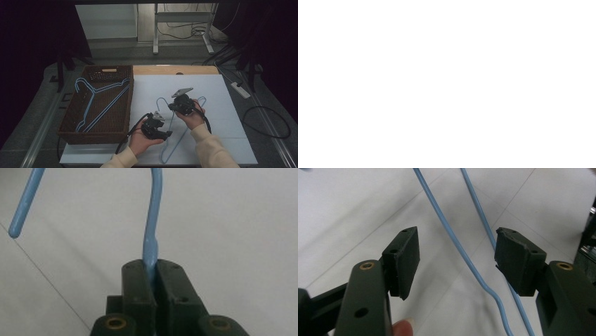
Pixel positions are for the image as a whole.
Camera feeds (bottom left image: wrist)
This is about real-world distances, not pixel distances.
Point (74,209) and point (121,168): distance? 57 mm
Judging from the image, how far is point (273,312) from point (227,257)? 48 mm
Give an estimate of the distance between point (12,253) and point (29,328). 58 mm
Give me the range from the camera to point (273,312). 183 mm
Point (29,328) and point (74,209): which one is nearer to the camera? Point (29,328)
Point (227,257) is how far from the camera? 198 mm
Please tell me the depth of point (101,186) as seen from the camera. 217 mm
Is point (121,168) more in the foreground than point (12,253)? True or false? False
